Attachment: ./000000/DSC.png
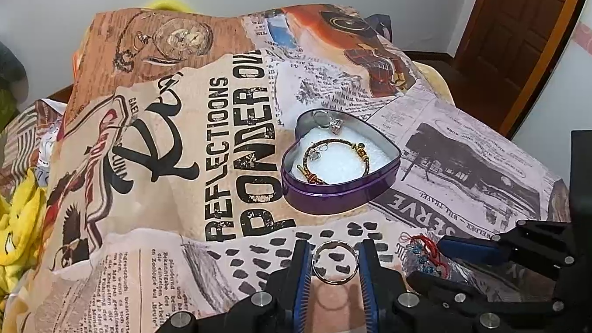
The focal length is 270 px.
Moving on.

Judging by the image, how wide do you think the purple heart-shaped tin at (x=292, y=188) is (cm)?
about 9.4 cm
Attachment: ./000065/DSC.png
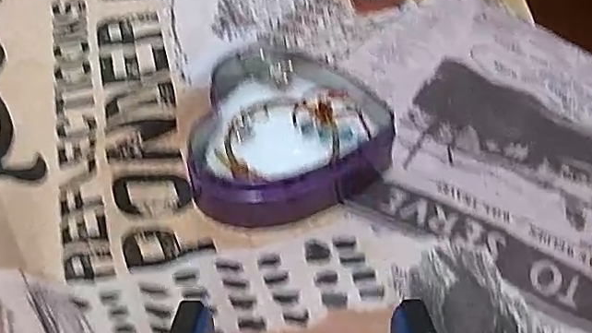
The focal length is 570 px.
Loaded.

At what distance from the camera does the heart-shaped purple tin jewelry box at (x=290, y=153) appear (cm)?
about 27.5 cm
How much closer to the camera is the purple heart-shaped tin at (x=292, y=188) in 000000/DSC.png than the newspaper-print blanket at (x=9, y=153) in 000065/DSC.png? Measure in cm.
7.1 cm
